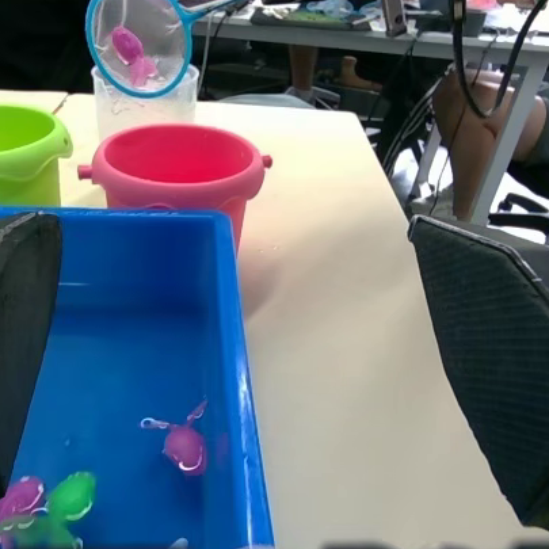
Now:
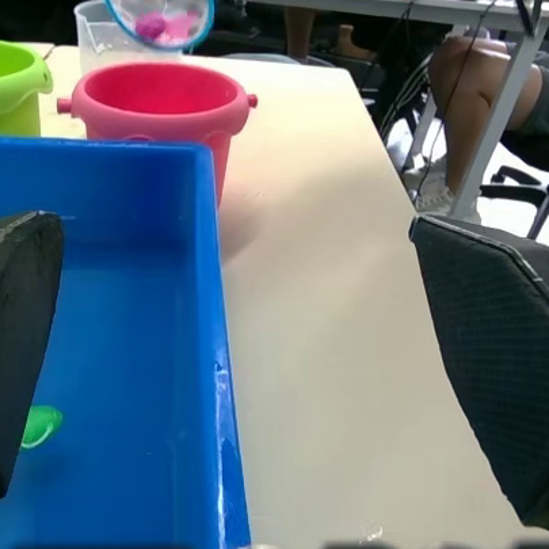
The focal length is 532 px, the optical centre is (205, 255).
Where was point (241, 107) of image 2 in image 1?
[257, 171]
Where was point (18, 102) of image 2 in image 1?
[40, 168]
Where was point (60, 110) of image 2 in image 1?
[81, 176]
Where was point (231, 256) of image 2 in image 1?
[251, 314]
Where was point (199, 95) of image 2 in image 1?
[216, 161]
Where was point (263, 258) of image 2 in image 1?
[281, 316]
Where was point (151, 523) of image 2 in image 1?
out of view
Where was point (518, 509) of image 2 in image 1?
on the gripper
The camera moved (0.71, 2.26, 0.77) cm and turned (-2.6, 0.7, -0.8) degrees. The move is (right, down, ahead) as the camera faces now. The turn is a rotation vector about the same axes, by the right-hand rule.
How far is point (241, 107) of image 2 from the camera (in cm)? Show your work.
In image 1: (257, 171)
Lens distortion: small
Corrected for the turn = (257, 171) rotated by (2.6, -0.7, 0.8) degrees = (252, 147)
Disparity in y = 147 - 107 = 40 px
Pixels from centre = 147 - 255 = -108 px
Depth = (focal length * move down - pixels from centre * move ahead) / disparity = (532 * 2.26 - (-108) * 0.77) / 40 = (1202.32 - (-83.16)) / 40 = 1285.48 / 40 = 32.1 cm
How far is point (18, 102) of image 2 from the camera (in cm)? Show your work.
In image 1: (40, 168)
Lens distortion: small
Corrected for the turn = (40, 168) rotated by (2.6, -0.7, 0.8) degrees = (33, 140)
Disparity in y = 140 - 102 = 38 px
Pixels from centre = 140 - 255 = -115 px
Depth = (focal length * move down - pixels from centre * move ahead) / disparity = (532 * 2.26 - (-115) * 0.77) / 38 = (1202.32 - (-88.55)) / 38 = 1290.87 / 38 = 34.0 cm
